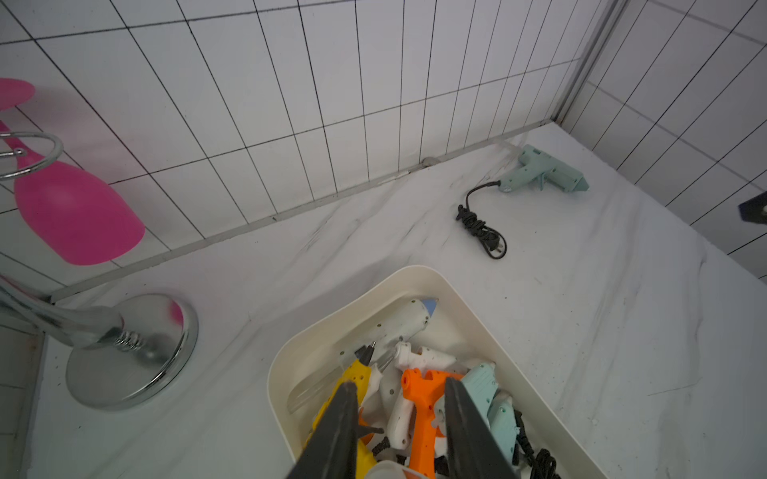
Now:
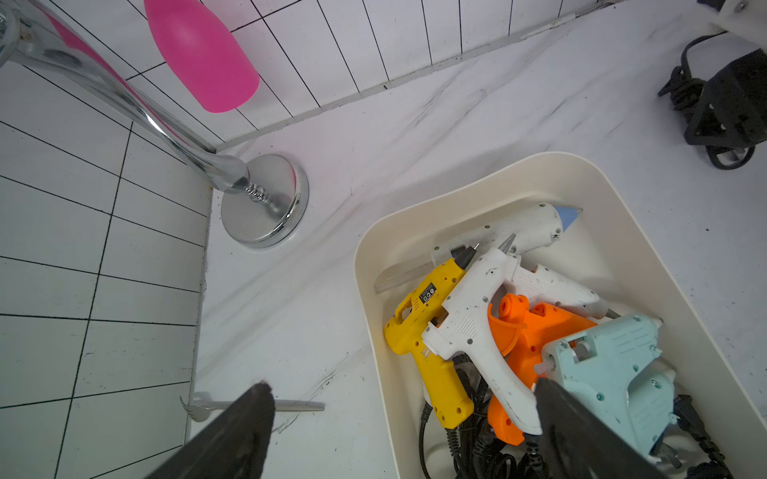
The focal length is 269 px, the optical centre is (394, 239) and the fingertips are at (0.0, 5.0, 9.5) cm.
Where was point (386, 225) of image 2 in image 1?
[294, 344]
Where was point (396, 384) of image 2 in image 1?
out of view
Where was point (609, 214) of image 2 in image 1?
[452, 300]
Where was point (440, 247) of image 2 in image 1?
[345, 351]
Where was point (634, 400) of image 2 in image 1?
[493, 425]
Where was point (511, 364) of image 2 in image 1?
[418, 428]
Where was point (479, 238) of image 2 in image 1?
[374, 337]
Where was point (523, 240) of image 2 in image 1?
[406, 330]
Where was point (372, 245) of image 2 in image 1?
[282, 366]
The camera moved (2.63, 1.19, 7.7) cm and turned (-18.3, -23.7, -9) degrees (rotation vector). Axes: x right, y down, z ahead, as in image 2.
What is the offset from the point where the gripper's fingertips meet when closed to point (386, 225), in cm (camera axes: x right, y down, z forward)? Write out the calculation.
Same point in image 1: (294, 344)
Lens distortion: small, but non-square pixels can throw off triangulation
Estimated depth ≈ 30.1 cm
Right of the camera = (x − centre x) × depth / focal length = (386 − 394) × 30.1 / 269 = -0.9 cm
Down from the camera = (y − centre y) × depth / focal length = (225 − 239) × 30.1 / 269 = -1.6 cm
Offset = (right, down, depth) − fingertips = (-0.9, -1.6, 30.1) − (0.0, 5.0, 9.5) = (-0.9, -6.6, 20.6) cm
Between the fingers? no
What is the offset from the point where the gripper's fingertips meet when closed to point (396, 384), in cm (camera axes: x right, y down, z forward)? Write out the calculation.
Same point in image 1: out of view, so can't triangulate
Estimated depth ≈ 27.0 cm
Right of the camera ≈ 0.1 cm
Down from the camera ≈ 13.6 cm
Offset = (right, down, depth) − fingertips = (0.1, 13.6, 27.0) − (0.0, 5.0, 9.5) = (0.1, 8.6, 17.5) cm
Between the fingers? no
